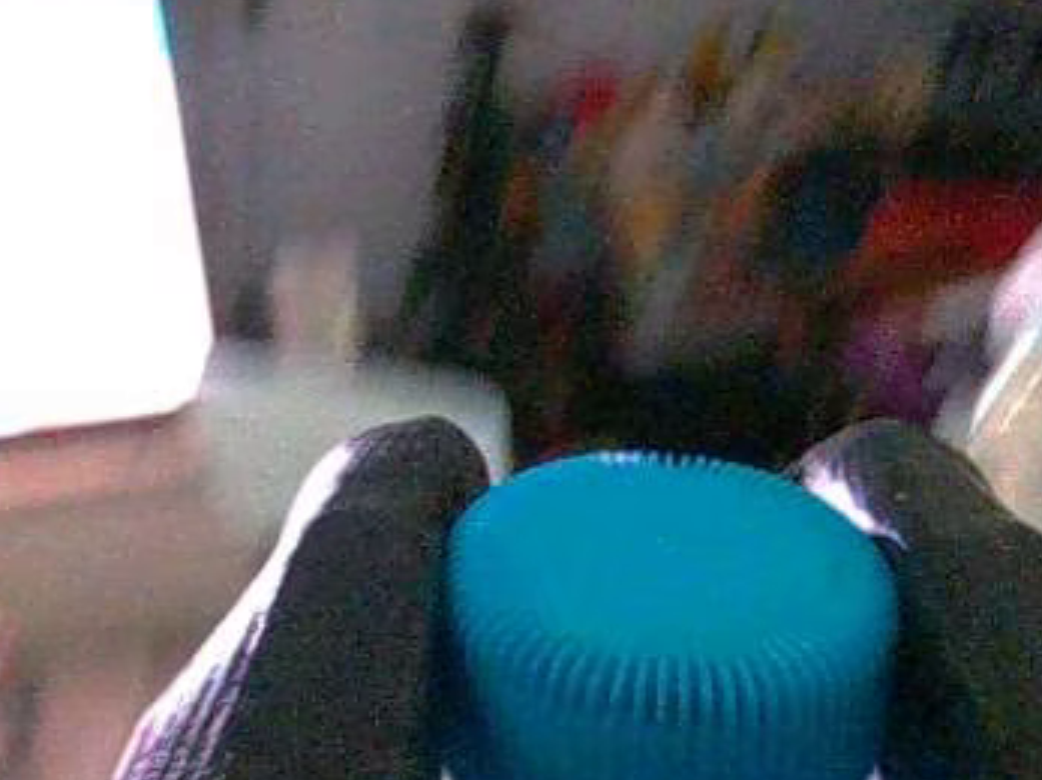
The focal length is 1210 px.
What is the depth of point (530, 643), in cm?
7.0
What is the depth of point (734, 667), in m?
0.07
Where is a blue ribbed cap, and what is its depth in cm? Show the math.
Location: (674, 628)
Edges: (448, 671), (883, 685)
Apparent size = √((883 − 448)² + (685 − 671)²) = 435 px
Actual size ≈ 2.6 cm
Depth = focal length × actual size ÷ apparent size = 1210 × 2.6 ÷ 435 = 7.2 cm
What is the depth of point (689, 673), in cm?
6.7
